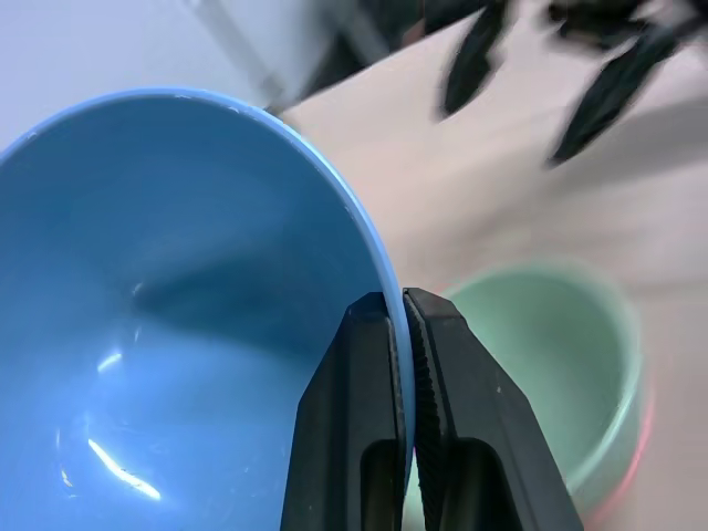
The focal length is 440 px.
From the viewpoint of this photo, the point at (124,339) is 14.4 cm away.
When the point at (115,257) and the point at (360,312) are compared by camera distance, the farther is the point at (115,257).
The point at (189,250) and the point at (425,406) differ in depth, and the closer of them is the point at (425,406).
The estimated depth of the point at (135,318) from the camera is 14.4 cm.
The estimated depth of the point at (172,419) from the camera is 13.6 cm.
